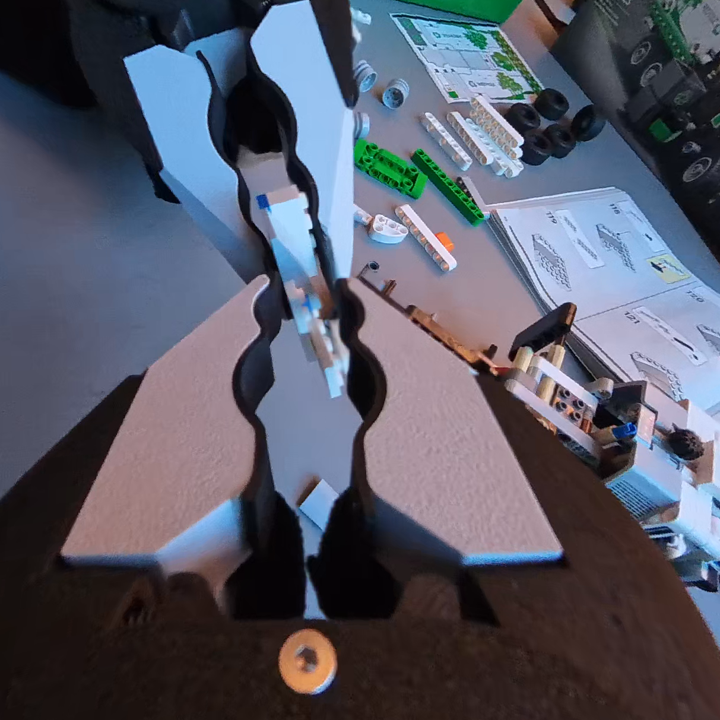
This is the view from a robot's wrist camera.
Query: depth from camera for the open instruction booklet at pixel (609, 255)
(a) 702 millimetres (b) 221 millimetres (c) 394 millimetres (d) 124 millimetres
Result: (c) 394 millimetres
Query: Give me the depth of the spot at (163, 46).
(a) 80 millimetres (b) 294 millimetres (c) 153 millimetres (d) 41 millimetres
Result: (c) 153 millimetres
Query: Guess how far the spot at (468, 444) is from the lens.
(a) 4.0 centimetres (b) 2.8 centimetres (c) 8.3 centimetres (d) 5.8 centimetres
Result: (c) 8.3 centimetres
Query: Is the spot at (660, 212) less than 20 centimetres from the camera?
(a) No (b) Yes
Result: (a) No
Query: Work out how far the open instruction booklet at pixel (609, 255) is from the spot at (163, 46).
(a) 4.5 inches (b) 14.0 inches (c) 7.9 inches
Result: (b) 14.0 inches
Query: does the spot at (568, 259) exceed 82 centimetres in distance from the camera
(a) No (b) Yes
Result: (a) No
